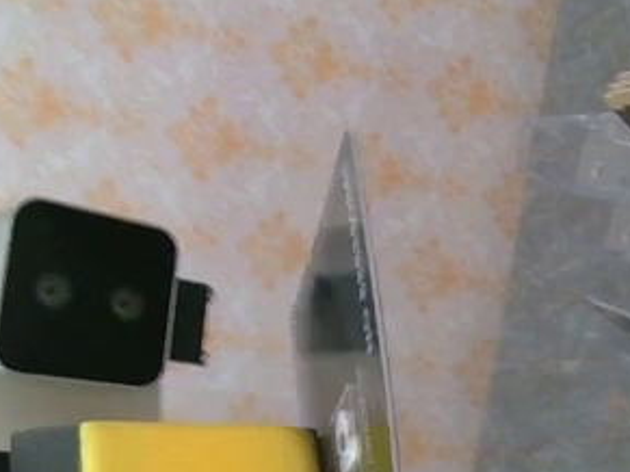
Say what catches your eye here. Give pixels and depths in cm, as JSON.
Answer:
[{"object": "grey card", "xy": [360, 384], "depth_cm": 10.3}]

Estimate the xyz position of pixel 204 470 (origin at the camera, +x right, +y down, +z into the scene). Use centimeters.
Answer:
(-1.7, 3.6, 12.8)

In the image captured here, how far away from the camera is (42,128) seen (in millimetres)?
616

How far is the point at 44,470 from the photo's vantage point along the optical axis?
0.14m

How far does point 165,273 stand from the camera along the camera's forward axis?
219 millimetres

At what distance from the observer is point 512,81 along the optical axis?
26.42 inches

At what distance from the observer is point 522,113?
0.67 m

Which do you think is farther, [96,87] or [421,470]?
[421,470]

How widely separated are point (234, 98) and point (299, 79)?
0.05 meters

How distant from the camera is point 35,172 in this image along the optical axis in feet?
2.02

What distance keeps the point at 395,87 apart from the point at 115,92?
0.664 ft

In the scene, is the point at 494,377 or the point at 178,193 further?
the point at 178,193

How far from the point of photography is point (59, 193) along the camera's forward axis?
61.9 cm

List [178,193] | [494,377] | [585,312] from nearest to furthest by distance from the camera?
[585,312]
[494,377]
[178,193]

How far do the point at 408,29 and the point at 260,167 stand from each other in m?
0.15

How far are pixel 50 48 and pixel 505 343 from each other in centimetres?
37.2

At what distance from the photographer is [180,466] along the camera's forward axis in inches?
5.09

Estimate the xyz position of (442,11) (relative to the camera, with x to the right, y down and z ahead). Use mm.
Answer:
(99, -170, 661)
